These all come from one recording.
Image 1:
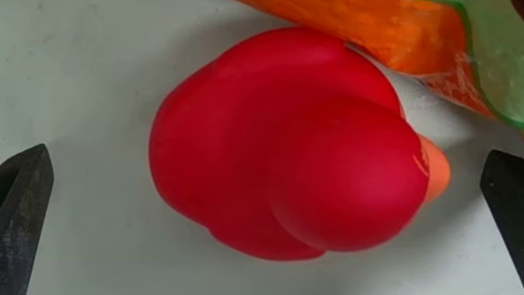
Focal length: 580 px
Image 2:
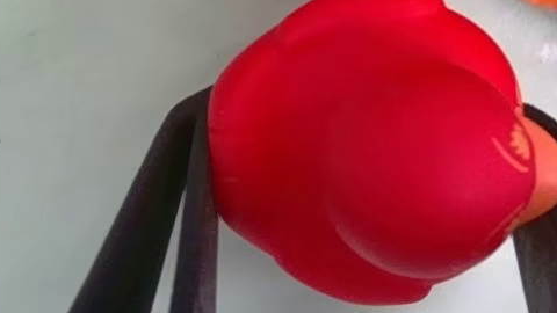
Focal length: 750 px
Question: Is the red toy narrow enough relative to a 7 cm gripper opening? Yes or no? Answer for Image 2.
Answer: Yes

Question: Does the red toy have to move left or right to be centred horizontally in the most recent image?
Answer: Left

